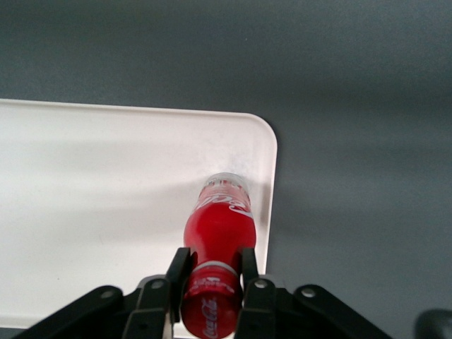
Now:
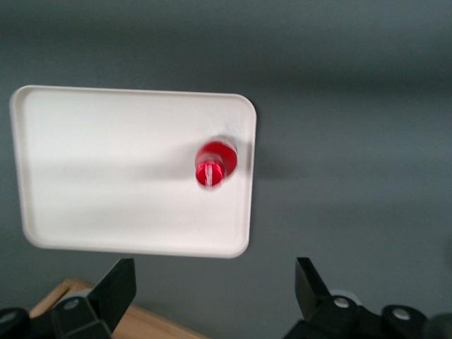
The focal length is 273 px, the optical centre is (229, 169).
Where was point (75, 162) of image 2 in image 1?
[13, 207]
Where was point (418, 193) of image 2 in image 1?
out of view
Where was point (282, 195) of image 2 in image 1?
[310, 255]
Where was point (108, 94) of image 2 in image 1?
[58, 111]
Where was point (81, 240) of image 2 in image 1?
[25, 314]
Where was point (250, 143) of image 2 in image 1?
[267, 184]
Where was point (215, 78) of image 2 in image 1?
[216, 88]
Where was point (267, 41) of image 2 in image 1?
[295, 35]
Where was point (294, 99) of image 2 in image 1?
[332, 122]
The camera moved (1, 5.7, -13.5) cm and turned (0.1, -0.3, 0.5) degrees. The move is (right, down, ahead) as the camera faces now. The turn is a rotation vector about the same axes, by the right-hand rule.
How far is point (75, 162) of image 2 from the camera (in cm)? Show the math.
Match in image 1: (13, 207)
Lens distortion: small
Without the rotation = (13, 207) rotated by (-0.1, 0.3, -0.5) degrees = (16, 209)
Disparity in x = 16 − 75 = -59 px
Pixels from centre = 16 − 229 = -213 px
Depth = (focal length × move right − pixels from centre × move ahead) / disparity = (273 × 1 − (-213) × (-13.5)) / (-59) = (273 − 2875.5) / (-59) = -2602.5 / (-59) = 44.1 cm
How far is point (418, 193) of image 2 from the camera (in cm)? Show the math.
Match in image 1: out of view, so can't triangulate
Depth by eye ≈ 44.7 cm
